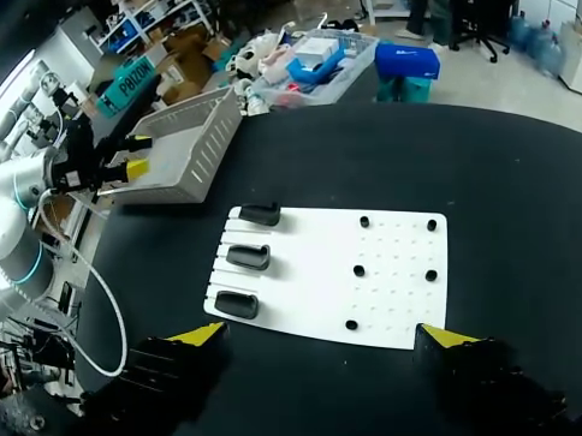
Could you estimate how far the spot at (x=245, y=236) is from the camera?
35.1 centimetres
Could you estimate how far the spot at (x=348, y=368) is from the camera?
23.3 centimetres
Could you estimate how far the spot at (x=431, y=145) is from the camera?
32.4 centimetres
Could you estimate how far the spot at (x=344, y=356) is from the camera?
24.0 centimetres
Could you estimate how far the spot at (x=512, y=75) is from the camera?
124.3 centimetres
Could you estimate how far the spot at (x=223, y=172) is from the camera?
44.6 centimetres
